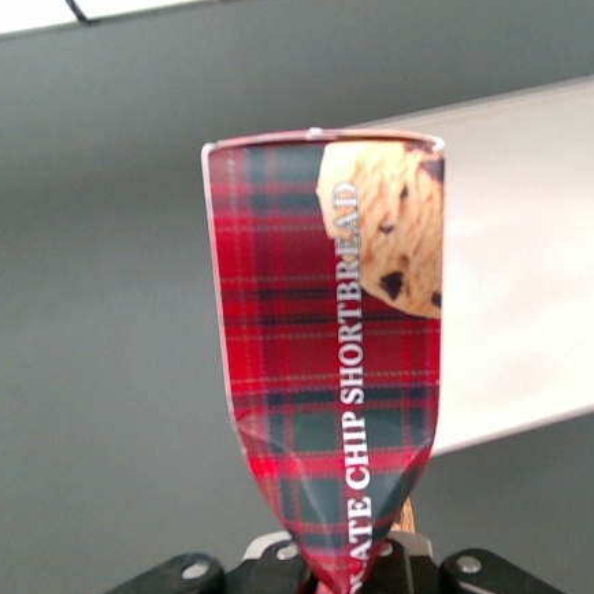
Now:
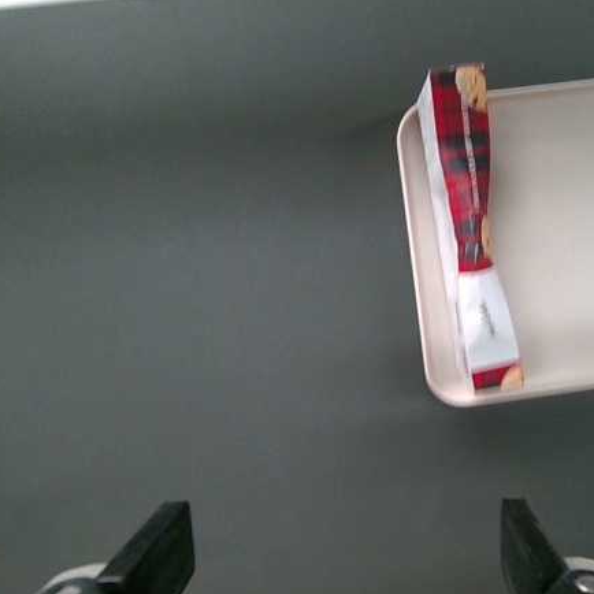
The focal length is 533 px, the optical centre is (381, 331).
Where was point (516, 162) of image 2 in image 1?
hidden
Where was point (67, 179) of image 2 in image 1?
out of view
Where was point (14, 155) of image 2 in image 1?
out of view
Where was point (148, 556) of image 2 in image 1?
on the gripper
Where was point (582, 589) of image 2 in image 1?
on the gripper
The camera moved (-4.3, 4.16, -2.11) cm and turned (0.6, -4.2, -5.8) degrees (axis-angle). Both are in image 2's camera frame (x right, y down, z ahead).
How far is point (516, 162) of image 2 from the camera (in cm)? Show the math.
Same point in image 1: hidden, so can't triangulate
Estimated depth ≈ 45.0 cm
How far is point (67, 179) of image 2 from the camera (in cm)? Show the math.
Same point in image 1: out of view, so can't triangulate
Estimated depth ≈ 44.6 cm
